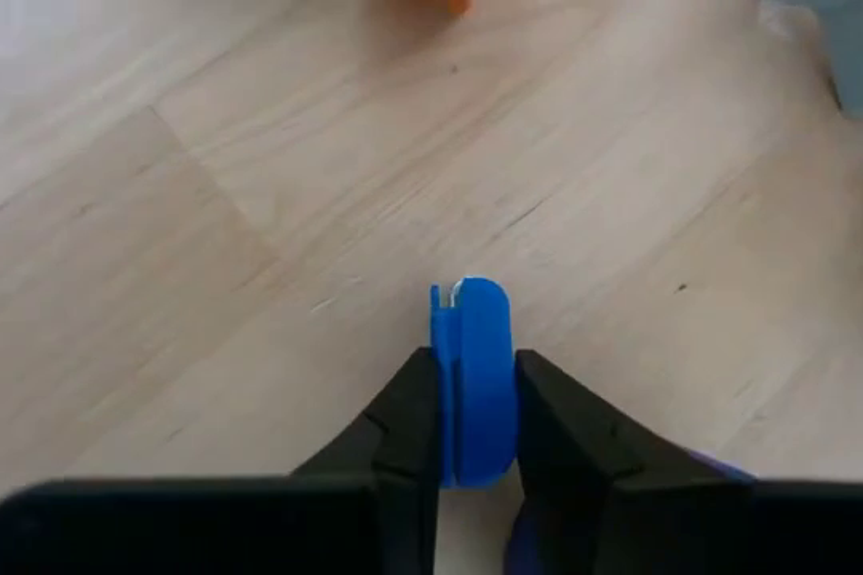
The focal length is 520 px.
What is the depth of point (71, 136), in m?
0.09
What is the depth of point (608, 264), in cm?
11.0
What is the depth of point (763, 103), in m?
0.12
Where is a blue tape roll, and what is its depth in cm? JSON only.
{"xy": [470, 384], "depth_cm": 9.0}
